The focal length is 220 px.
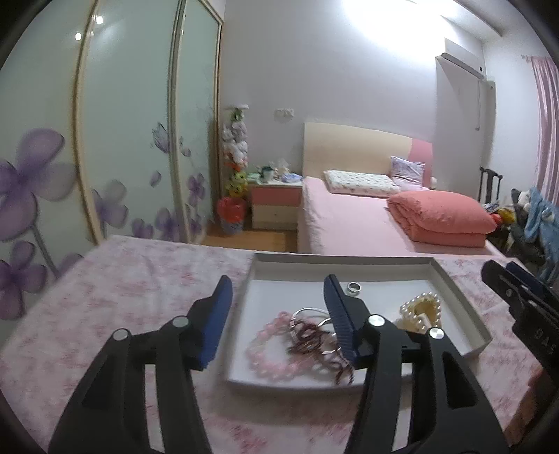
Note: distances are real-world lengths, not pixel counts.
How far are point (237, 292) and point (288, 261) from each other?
91mm

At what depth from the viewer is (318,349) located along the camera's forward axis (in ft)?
0.652

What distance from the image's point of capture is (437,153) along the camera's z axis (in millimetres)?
1900

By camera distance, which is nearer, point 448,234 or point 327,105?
point 448,234

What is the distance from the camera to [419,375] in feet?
0.170

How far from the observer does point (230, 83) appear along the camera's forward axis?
5.866 ft

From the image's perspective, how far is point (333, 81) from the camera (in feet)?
5.666

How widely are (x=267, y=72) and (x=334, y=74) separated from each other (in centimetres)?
66.6

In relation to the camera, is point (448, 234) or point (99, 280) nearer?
point (99, 280)

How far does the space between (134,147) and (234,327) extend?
1116 millimetres

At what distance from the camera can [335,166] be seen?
202.2 centimetres

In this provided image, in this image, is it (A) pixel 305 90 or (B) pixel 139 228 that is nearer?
(B) pixel 139 228

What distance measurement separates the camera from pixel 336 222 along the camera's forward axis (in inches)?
48.85

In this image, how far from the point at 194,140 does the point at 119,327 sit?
5.457ft

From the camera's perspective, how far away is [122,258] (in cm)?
34.3

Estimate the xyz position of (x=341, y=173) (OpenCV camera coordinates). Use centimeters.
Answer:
(59.0, -51.0, 192.4)

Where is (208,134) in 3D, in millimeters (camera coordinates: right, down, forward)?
(-666, -886, 1822)
